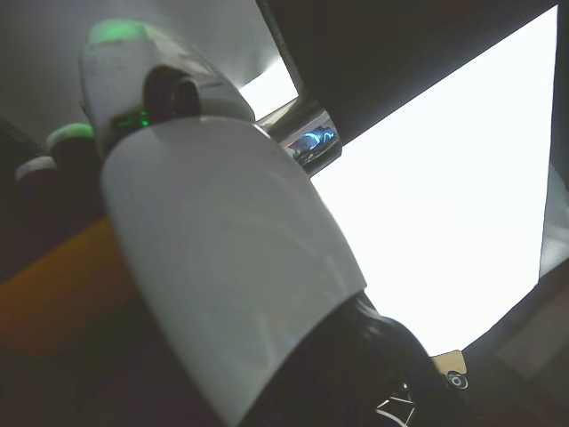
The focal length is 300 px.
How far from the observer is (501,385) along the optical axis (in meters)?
1.638

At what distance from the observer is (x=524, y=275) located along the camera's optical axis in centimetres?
59.2

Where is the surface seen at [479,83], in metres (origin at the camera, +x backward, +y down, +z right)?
(-0.359, -0.196, 0.230)

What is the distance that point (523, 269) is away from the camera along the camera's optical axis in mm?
581

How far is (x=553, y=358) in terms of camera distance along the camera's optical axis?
159.2cm

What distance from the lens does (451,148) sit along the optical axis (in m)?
0.382

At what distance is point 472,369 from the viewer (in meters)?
1.694

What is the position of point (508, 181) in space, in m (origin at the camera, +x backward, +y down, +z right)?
(-0.456, -0.091, 0.338)

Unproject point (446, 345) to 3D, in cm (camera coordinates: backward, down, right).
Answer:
(-58.9, 21.6, 30.6)

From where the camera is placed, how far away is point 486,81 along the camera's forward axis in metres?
0.362

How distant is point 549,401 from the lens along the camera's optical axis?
5.160 ft

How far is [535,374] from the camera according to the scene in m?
1.599
